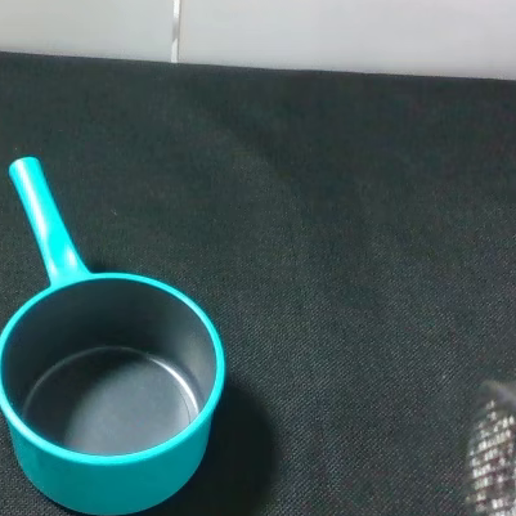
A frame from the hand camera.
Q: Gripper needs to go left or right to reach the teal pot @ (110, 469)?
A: Left
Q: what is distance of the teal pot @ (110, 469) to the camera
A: 34.0 centimetres
